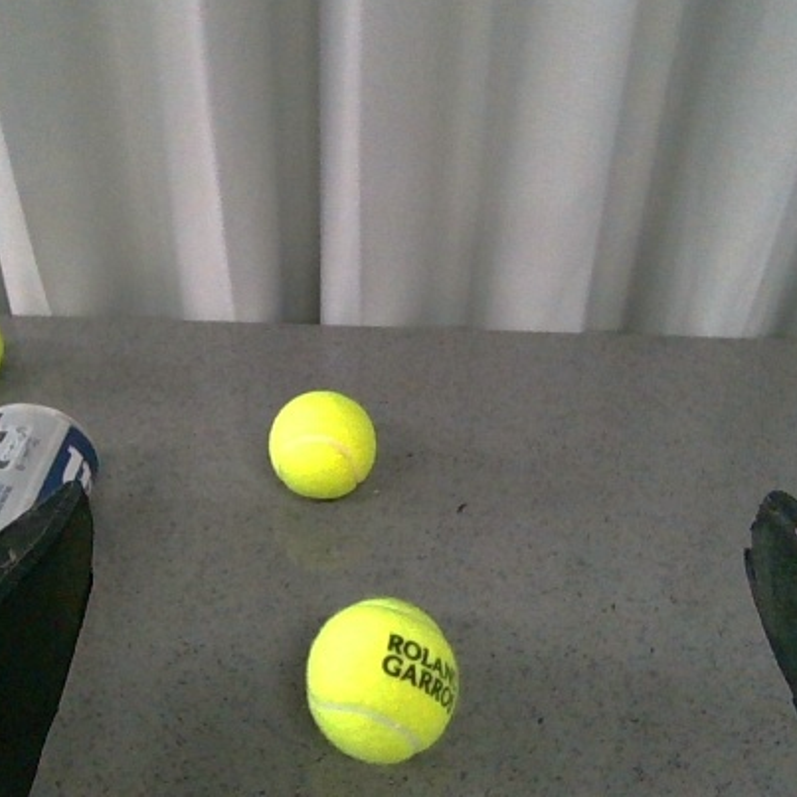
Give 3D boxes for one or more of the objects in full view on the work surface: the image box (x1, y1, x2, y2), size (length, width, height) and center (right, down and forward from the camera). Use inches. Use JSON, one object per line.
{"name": "yellow tennis ball", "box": [307, 597, 459, 763], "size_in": [2.2, 2.2, 2.8], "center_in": [-0.3, 5.3, 14.0]}

